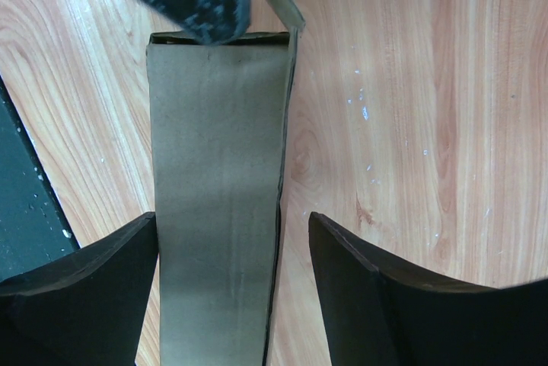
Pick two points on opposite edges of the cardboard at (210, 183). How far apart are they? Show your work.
True size ~ 4.7 cm
Opposite edges: (154, 183), (281, 183)
Size in pixels = 281 - 154 = 127 px
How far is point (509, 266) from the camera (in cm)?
26.2
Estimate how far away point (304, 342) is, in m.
0.275
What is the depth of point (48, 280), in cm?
7.3
